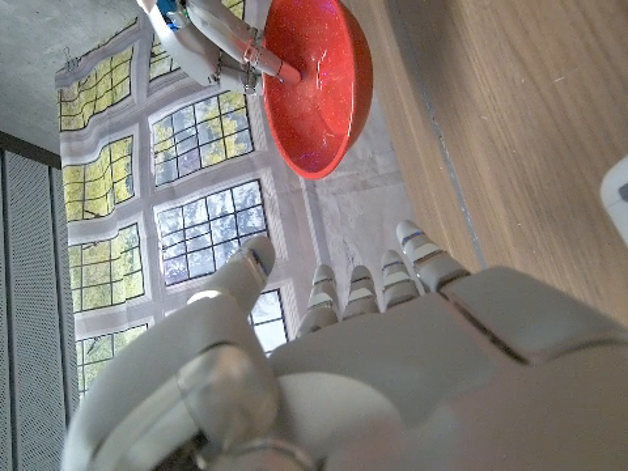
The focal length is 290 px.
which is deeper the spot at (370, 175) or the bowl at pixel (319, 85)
I think the spot at (370, 175).

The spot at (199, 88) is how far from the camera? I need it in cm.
Depth: 73.1 centimetres.

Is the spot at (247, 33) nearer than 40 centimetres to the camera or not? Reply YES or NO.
YES

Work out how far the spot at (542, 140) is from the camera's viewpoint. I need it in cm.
The spot at (542, 140) sits about 17.8 centimetres away.

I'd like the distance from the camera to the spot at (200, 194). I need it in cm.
The spot at (200, 194) sits about 67.7 centimetres away.

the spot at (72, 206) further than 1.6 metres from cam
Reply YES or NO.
NO

